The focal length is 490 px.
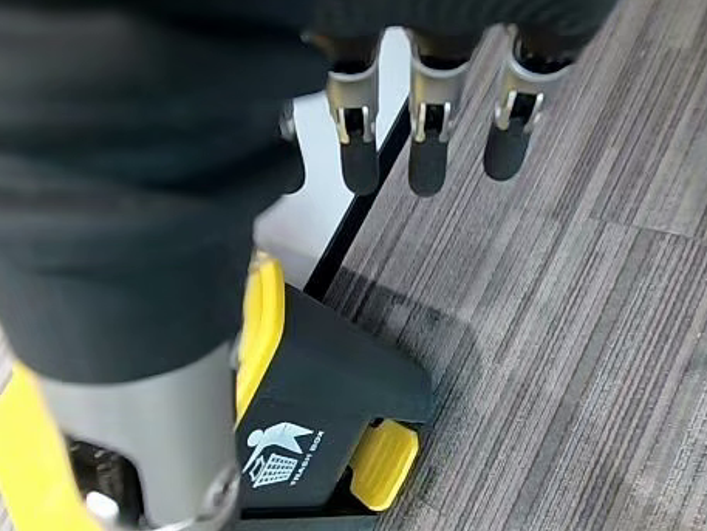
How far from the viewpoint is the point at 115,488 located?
0.06 metres

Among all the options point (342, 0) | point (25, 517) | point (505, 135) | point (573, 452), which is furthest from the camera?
point (573, 452)

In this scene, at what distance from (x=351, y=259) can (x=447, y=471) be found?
1.262 feet

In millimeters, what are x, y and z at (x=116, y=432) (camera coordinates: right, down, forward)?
(-30, 21, 60)

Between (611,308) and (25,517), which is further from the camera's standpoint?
(611,308)

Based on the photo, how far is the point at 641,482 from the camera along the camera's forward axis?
1.776ft

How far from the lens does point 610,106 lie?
0.72m

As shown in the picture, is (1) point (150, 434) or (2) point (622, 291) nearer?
(1) point (150, 434)

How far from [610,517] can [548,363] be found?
0.598ft

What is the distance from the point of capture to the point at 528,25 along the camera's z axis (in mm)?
69

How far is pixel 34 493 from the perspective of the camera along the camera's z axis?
414mm

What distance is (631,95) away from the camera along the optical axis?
2.344 ft

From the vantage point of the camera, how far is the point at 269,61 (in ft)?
0.16

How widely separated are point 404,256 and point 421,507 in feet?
1.23

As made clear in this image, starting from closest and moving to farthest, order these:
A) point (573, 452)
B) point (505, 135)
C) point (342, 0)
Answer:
point (342, 0)
point (505, 135)
point (573, 452)

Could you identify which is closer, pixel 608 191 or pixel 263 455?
pixel 263 455

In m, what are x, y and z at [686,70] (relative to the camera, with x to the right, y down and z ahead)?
(0.451, -0.264, 0.689)

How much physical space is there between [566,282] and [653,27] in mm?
406

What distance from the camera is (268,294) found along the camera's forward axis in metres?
0.38

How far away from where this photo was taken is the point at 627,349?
599mm

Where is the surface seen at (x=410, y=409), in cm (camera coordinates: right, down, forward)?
(7.6, 19.1, 64.3)

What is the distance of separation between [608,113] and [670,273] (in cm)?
25.5

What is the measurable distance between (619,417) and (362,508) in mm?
332
